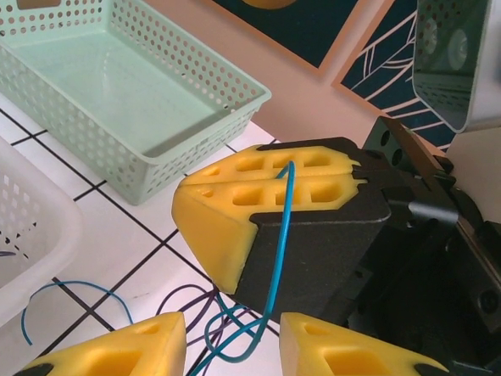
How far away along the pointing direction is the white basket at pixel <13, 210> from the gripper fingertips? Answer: 6.1 inches.
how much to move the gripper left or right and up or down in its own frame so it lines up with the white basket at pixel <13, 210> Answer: Left by 6.5 inches, down by 1.7 inches.
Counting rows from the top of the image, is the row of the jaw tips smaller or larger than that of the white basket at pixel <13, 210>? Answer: Larger.
